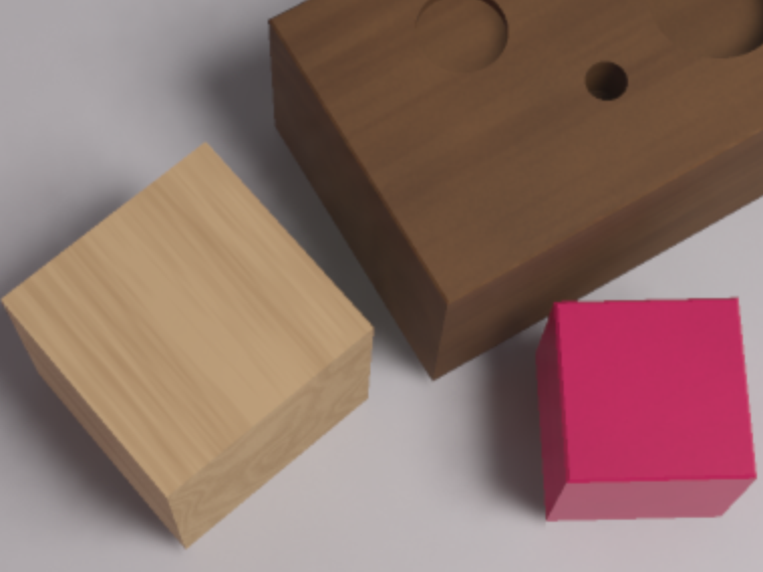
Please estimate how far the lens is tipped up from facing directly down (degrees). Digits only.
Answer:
19
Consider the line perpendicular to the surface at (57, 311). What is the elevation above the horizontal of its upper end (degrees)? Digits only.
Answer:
90
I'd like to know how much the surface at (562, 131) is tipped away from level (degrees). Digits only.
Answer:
0
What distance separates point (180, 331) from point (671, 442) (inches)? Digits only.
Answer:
4
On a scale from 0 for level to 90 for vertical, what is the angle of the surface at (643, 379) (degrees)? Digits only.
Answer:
0
